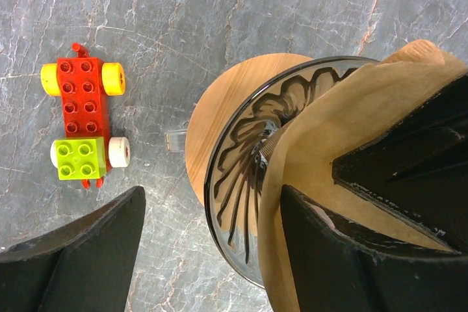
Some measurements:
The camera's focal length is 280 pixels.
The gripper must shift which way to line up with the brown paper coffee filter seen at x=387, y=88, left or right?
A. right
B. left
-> A
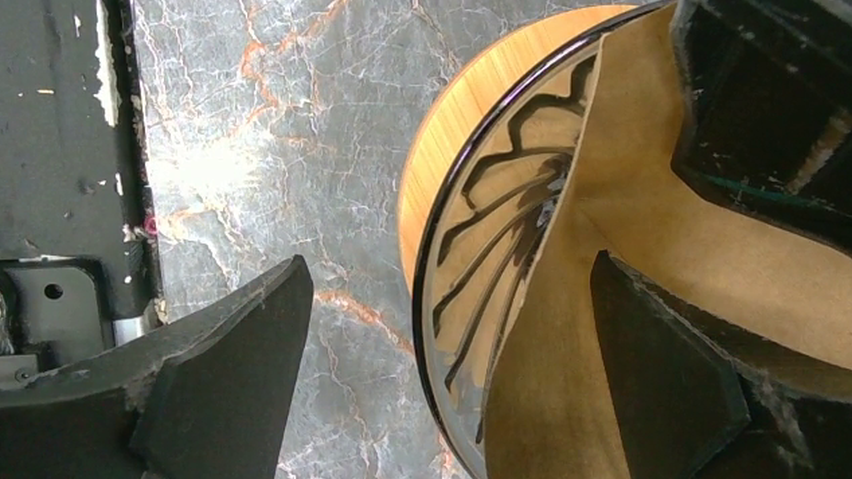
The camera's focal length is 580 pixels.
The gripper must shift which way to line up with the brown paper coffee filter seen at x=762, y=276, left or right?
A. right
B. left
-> A
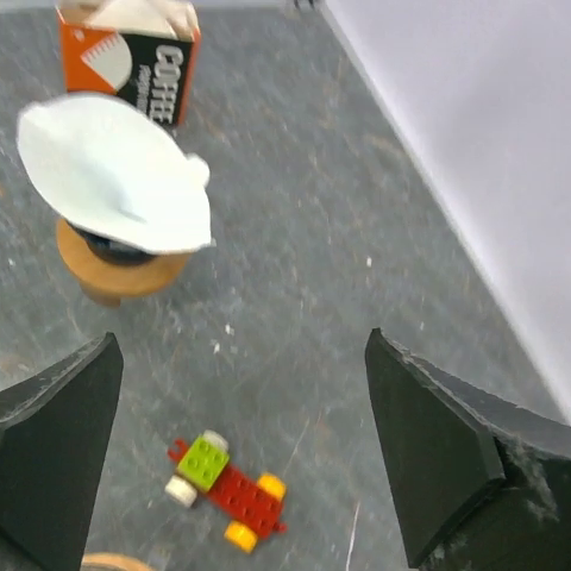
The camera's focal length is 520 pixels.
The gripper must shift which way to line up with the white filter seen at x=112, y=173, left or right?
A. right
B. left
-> B
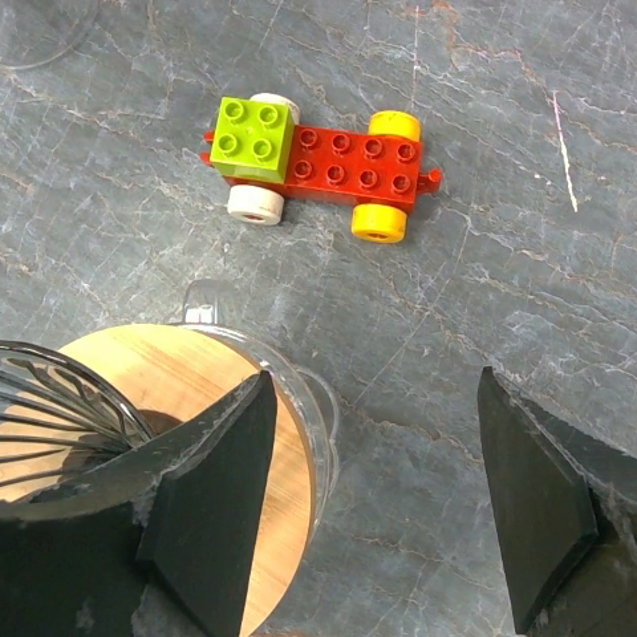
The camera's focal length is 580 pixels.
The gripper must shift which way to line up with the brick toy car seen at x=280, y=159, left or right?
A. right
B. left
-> B
